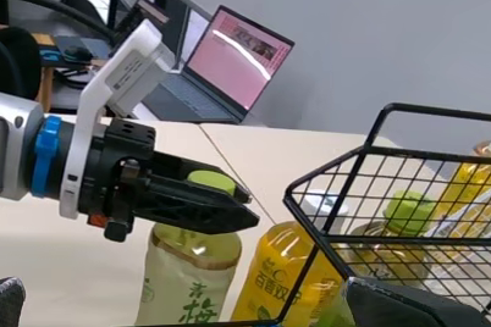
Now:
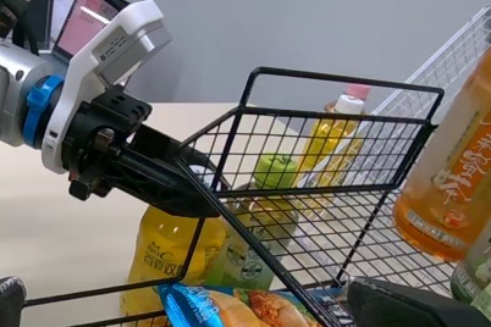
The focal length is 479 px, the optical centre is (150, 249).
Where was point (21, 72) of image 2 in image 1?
moved
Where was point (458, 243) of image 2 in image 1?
out of view
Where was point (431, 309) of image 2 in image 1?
on the gripper
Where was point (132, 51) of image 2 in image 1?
moved
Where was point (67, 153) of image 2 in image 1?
moved
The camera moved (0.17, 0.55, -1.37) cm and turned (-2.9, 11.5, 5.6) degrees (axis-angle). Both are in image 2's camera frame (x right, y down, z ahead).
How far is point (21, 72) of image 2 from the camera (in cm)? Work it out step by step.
Same point in image 1: it moved, so can't triangulate
Depth by eye ≈ 30.0 cm
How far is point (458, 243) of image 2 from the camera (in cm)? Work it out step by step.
Same point in image 1: out of view, so can't triangulate
Depth by eye ≈ 28.0 cm
